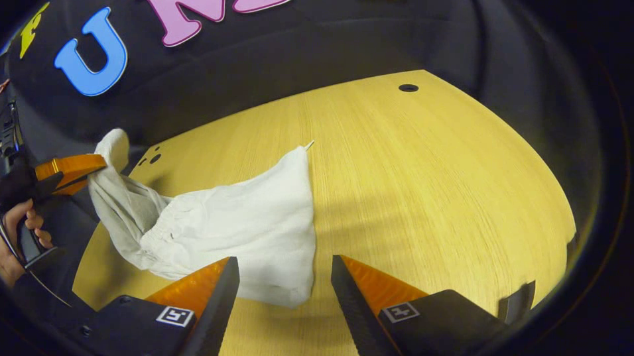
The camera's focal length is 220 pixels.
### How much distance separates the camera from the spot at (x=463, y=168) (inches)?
10.9 inches

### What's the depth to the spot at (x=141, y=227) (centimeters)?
27.4 centimeters

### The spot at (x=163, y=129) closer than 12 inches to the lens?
nope

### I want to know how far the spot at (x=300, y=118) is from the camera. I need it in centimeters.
51.4 centimeters

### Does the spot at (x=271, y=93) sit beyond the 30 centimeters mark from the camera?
yep

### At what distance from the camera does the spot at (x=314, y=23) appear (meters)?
0.415 meters

